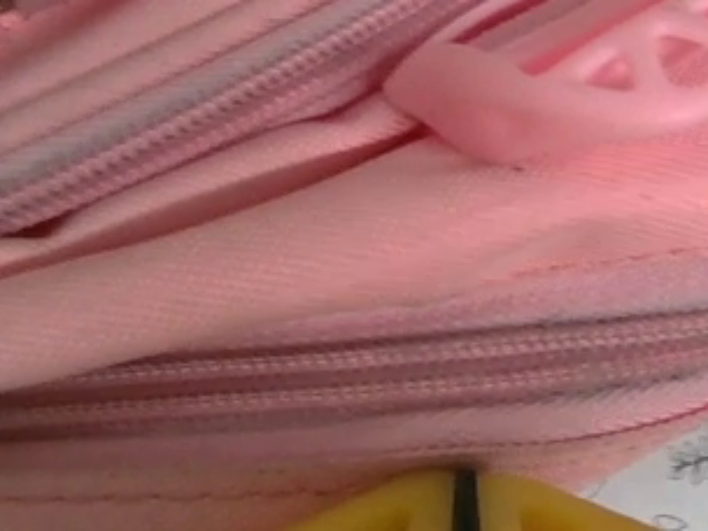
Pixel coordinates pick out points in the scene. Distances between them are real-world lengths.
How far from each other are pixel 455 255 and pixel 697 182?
2.7 cm

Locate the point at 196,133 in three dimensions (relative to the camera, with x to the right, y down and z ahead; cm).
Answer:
(-1.6, -1.3, 9.3)

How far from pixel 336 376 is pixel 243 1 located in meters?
0.041

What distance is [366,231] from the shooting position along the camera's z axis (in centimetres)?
8.5

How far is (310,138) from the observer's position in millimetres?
93

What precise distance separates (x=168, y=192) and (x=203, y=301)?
13 mm

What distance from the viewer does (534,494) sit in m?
0.084

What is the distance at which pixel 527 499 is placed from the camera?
0.083m

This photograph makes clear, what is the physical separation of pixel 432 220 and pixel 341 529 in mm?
29

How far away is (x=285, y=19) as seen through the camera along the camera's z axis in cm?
9.5

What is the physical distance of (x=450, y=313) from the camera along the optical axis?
88mm

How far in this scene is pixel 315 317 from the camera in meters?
0.087

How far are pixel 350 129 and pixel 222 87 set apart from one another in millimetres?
14

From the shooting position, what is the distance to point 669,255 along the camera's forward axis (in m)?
0.090

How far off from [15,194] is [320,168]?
0.029 m

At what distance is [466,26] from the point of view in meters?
0.098

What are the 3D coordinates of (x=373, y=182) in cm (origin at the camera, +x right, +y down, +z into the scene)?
(0.2, -0.8, 8.8)

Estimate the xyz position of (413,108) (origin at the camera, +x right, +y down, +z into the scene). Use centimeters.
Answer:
(0.6, -1.6, 9.3)
